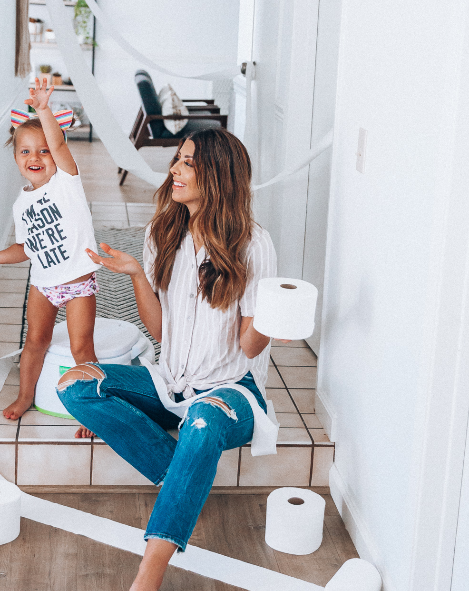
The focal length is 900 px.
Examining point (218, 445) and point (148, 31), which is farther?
point (148, 31)

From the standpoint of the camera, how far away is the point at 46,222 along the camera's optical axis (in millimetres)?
2298

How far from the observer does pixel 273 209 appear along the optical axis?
370 centimetres

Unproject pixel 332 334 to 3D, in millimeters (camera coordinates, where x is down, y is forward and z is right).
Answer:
(104, 2417, 262)

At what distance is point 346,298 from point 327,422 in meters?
0.38

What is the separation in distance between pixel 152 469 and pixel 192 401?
0.20m

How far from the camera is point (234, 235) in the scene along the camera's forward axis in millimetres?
2128

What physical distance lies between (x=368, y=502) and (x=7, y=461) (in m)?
0.93

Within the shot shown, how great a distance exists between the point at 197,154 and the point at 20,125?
522 mm

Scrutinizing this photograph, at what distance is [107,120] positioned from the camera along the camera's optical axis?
2959 mm

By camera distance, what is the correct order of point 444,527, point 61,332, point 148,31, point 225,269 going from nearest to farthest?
point 444,527
point 225,269
point 61,332
point 148,31

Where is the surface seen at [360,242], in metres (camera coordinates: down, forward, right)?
(-0.13, 2.16, 0.30)

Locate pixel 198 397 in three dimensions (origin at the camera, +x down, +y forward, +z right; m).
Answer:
(0.24, 2.10, -0.09)

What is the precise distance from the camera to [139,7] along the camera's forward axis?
866 centimetres

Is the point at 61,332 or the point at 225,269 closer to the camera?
the point at 225,269

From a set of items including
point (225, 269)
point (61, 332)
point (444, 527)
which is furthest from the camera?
point (61, 332)

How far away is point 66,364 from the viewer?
2.42m

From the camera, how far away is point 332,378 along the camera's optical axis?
2427 millimetres

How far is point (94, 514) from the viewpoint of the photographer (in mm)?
2253

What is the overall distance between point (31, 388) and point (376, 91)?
1204mm

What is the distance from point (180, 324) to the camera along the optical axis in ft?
7.24

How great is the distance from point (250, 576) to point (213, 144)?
99cm

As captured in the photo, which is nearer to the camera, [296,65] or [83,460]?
[83,460]
